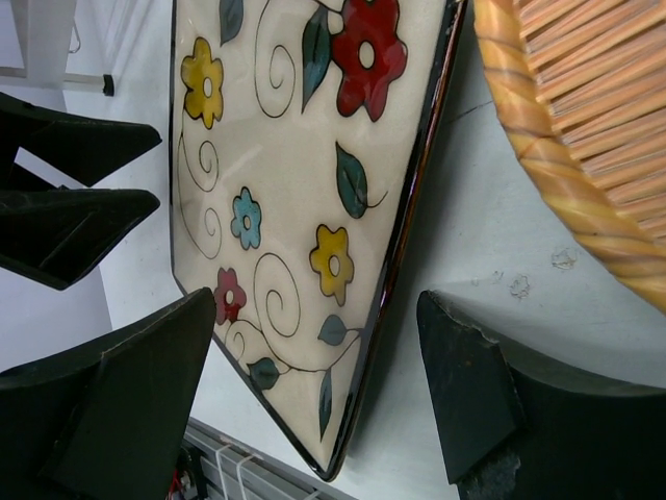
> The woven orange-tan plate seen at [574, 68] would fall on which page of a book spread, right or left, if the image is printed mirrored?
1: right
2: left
2
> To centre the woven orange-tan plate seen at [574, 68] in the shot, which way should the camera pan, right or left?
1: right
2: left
1
